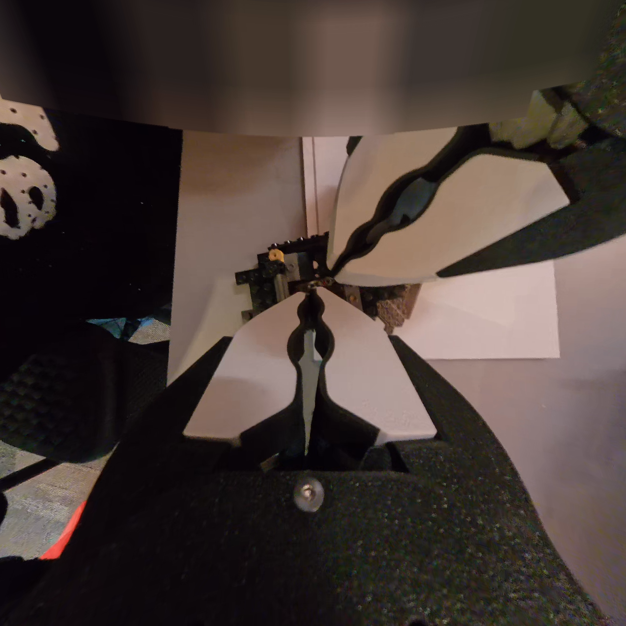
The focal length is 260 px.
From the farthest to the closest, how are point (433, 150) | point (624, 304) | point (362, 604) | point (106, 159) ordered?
point (106, 159) → point (624, 304) → point (433, 150) → point (362, 604)

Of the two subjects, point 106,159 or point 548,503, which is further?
point 106,159

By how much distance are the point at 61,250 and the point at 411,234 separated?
229mm

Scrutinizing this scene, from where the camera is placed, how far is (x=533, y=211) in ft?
0.248

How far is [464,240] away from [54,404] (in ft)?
1.099

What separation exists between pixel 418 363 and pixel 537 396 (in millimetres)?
106

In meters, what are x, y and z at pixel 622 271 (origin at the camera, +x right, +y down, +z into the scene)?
(0.154, -0.021, 0.131)

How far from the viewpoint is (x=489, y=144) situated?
0.086 metres

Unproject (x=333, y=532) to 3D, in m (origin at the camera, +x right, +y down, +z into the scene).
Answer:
(0.003, 0.038, 0.045)

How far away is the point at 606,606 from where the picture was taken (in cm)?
13.4

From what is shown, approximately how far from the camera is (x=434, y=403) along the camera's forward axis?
71 mm

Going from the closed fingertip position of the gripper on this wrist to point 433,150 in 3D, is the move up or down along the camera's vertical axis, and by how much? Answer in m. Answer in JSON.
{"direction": "up", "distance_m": 0.043}

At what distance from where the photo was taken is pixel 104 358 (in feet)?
0.745

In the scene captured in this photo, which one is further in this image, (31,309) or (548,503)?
(31,309)

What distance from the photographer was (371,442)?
6.4 centimetres

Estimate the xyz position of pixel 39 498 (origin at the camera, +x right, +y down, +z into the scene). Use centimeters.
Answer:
(-121.5, 82.2, 116.5)

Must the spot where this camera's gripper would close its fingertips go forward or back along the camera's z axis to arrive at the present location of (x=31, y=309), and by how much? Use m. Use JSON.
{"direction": "forward", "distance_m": 0.051}

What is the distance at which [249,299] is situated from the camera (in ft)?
0.567

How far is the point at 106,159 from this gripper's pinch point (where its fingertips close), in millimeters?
171

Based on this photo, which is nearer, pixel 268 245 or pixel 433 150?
pixel 433 150

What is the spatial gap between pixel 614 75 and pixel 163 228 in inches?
11.09

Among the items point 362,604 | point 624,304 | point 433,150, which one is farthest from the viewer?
point 624,304

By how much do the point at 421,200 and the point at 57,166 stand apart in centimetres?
21.1

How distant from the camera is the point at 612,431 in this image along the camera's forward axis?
13.2 cm

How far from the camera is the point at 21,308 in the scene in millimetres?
186

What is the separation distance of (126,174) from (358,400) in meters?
0.234

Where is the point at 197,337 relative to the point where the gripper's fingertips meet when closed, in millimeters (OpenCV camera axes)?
(-78, 26, 37)
